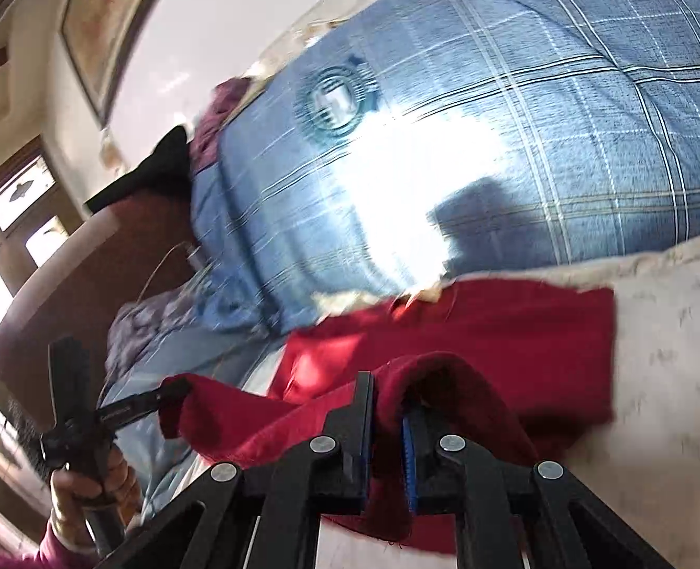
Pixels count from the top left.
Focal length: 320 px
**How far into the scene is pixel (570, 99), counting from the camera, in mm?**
It's roughly 237 millimeters from the lens.

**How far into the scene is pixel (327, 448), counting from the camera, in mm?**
It's roughly 74 millimeters from the lens.

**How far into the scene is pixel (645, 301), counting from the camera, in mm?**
It's roughly 193 millimeters from the lens.

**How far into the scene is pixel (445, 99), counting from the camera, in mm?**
It's roughly 333 millimeters from the lens.

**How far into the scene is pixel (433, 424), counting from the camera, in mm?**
It's roughly 84 millimeters from the lens.

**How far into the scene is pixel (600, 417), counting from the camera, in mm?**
It's roughly 155 millimeters from the lens.

